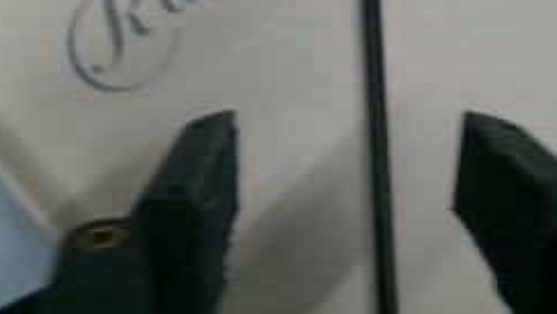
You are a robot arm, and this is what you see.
please estimate depth for point <379, 74>
In meters, please. Format: JSON
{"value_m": 0.148}
Give me the range from the camera to point <276, 303>. In meters, please. Format: JSON
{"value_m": 0.127}
Distance of point <450, 308> relative to the black chopstick at <377, 186>? In meters, please. Format: JSON
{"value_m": 0.037}
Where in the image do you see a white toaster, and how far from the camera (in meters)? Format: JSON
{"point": null, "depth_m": null}
